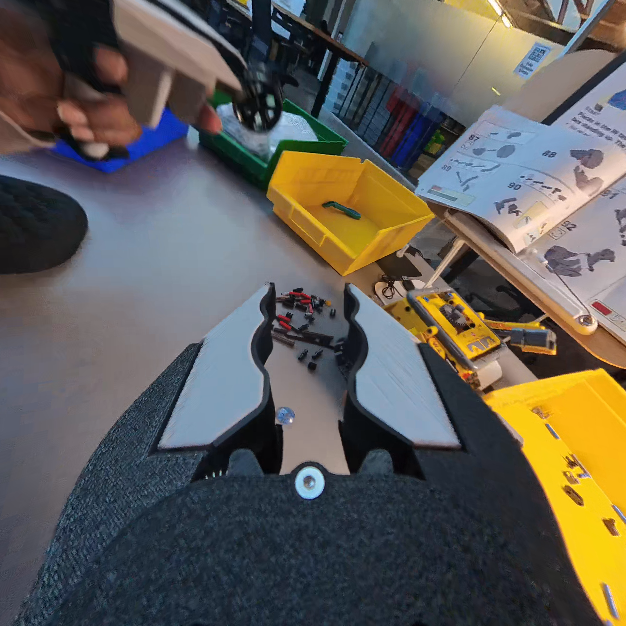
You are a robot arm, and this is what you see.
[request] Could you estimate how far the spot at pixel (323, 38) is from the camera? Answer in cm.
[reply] about 251.5 cm
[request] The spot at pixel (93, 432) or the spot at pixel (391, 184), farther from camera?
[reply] the spot at pixel (391, 184)
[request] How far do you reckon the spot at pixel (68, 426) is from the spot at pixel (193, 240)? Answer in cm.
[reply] about 24.7 cm
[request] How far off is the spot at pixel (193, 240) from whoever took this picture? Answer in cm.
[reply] about 35.6 cm
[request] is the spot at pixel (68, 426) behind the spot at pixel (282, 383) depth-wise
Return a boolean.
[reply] false
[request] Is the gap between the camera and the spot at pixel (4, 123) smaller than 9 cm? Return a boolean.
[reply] false
